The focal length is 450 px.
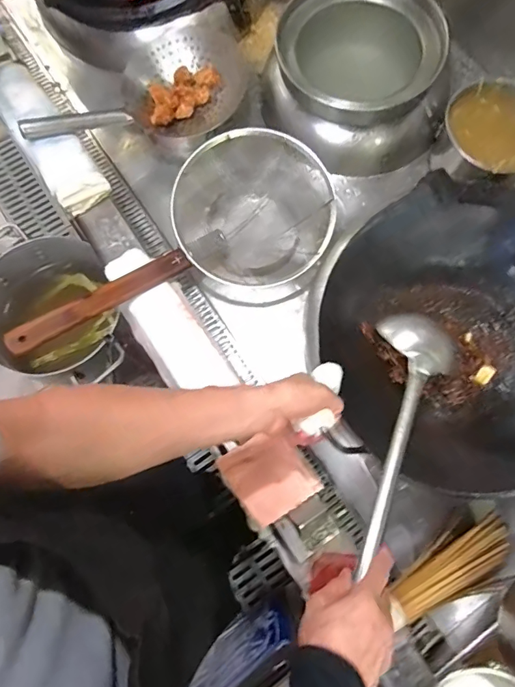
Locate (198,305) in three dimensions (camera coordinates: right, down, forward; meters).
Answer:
(-0.112, -0.073, 0.865)

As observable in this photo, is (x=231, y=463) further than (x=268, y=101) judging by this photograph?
No

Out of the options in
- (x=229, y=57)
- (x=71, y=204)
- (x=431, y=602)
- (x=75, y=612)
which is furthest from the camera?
(x=229, y=57)

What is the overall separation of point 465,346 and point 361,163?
0.438 meters

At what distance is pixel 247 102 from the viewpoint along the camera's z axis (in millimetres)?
939

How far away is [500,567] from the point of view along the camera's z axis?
27.02 inches

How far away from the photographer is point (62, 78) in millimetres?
1015

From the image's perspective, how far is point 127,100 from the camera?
91.0 centimetres

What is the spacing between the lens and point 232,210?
0.899 m

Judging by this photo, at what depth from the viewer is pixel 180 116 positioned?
0.907 metres

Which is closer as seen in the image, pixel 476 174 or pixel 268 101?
pixel 476 174

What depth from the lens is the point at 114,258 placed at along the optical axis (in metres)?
0.798

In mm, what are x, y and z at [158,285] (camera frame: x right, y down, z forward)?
(-169, -99, 768)

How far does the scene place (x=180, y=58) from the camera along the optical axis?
921 millimetres

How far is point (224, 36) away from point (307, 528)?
946mm

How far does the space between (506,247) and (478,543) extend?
18.33 inches

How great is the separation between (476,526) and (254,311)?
51.6 cm

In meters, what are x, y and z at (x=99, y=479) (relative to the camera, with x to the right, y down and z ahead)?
(-0.152, 0.132, 0.439)

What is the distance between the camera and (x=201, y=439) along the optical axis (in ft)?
1.630

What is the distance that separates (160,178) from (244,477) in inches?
26.08

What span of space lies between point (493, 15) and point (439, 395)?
2.913 ft

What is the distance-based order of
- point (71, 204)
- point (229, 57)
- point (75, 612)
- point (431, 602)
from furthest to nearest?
point (229, 57)
point (71, 204)
point (431, 602)
point (75, 612)
